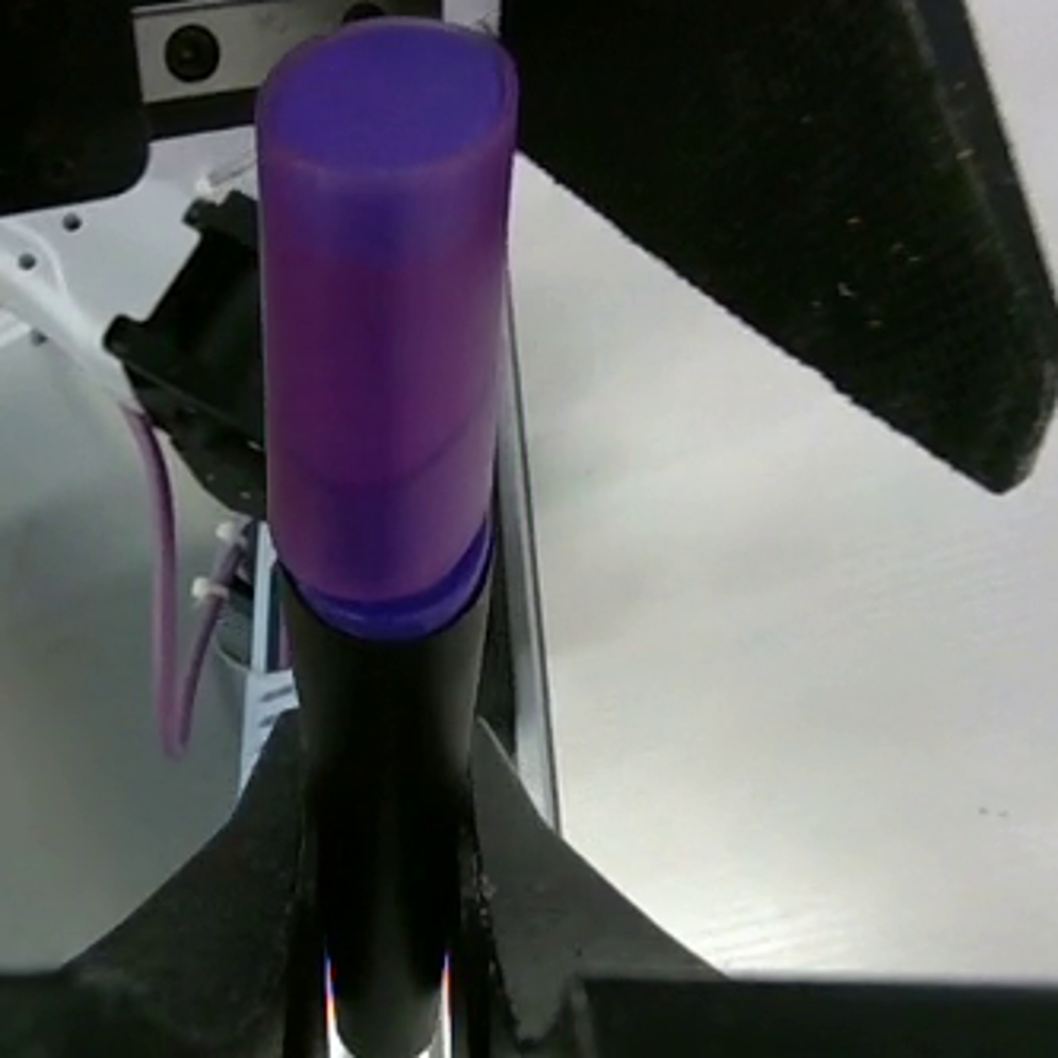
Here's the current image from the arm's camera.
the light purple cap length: 40 millimeters.
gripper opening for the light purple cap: 14 millimeters.
